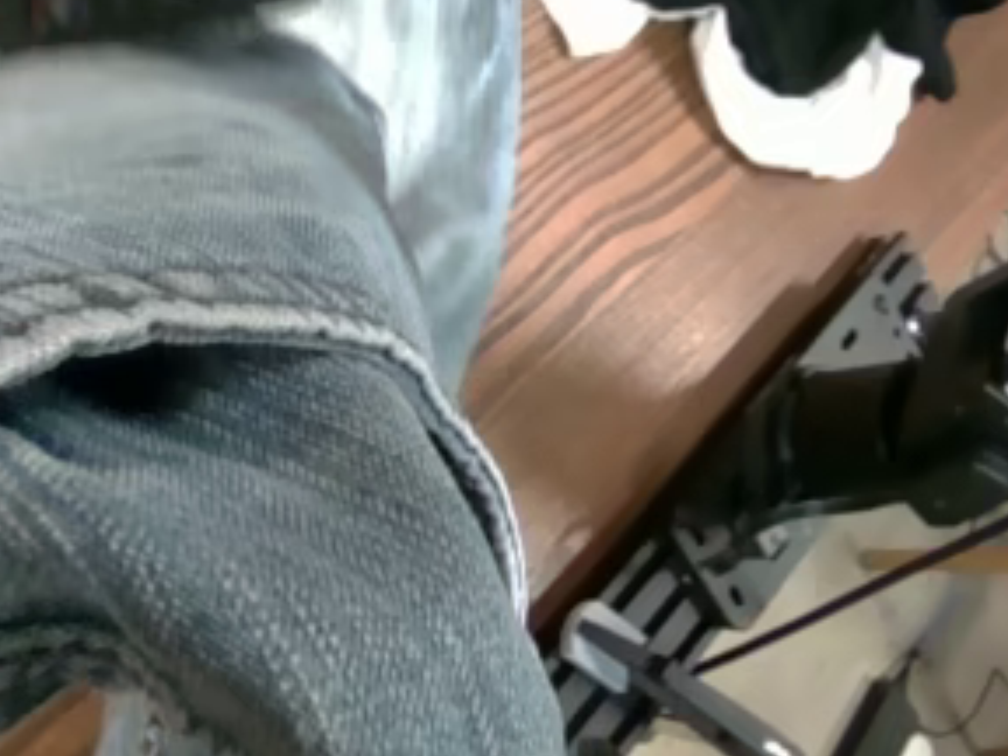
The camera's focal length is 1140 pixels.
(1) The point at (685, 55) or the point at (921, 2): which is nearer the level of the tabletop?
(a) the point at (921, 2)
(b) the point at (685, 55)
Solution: b
